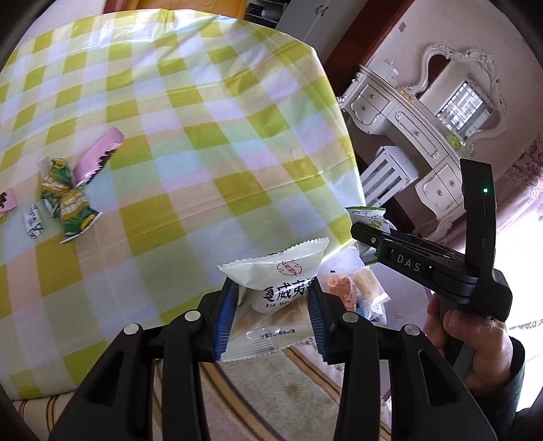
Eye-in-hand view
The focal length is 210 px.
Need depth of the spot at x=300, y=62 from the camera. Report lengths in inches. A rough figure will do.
About 11in
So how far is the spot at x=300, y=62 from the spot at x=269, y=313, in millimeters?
About 391mm
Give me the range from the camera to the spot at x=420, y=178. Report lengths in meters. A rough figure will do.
About 1.11m
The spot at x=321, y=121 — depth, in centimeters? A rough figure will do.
About 31cm
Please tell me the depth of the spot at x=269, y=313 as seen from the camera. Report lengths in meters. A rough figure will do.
About 0.11m
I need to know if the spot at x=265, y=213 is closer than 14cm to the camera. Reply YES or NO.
NO
